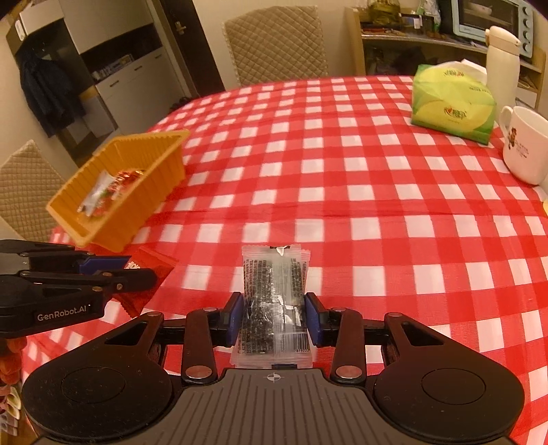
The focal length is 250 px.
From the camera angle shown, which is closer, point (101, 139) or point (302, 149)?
point (302, 149)

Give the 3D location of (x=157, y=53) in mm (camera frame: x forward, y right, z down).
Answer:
(2114, -1320, -2071)

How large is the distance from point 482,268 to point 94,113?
8.554 ft

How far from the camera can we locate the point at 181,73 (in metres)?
2.512

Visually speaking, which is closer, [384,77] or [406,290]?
[406,290]

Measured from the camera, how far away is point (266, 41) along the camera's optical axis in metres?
0.878

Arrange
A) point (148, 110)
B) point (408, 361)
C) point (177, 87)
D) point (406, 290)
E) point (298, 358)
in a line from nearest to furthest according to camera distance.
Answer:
point (408, 361) → point (298, 358) → point (406, 290) → point (148, 110) → point (177, 87)

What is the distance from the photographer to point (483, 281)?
0.556 ft

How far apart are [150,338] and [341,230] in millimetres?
203

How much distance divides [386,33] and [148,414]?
1069 mm

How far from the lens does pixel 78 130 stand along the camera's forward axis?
174.5 centimetres

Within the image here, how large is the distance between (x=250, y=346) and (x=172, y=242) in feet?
0.655

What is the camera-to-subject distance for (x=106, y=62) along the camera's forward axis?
5.480ft

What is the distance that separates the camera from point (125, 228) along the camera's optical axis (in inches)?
11.39

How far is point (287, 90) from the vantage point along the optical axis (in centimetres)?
49.6

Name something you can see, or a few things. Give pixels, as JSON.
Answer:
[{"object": "clear packet", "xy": [274, 304]}]

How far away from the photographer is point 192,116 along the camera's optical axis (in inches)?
20.84

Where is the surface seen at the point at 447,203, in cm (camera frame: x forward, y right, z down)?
(22.7, 18.6, -3.5)
